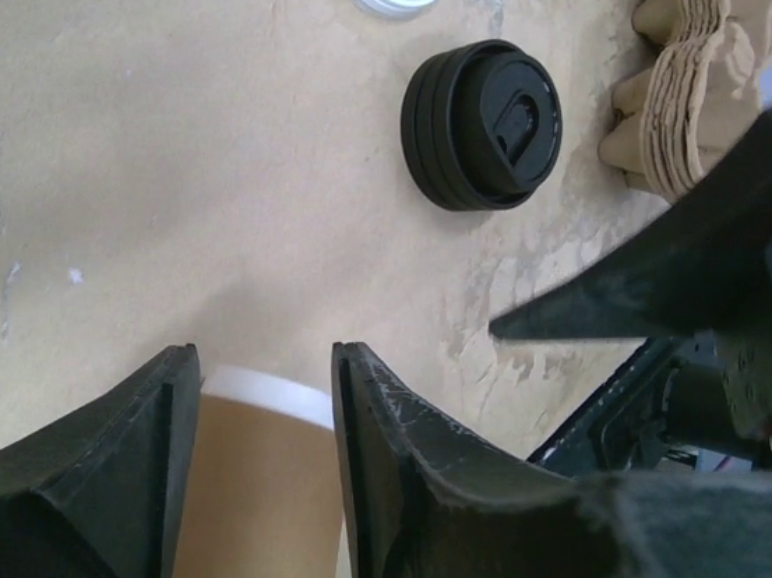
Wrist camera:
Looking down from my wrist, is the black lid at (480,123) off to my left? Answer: Nope
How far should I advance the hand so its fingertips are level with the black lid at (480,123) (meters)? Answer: 0.159 m
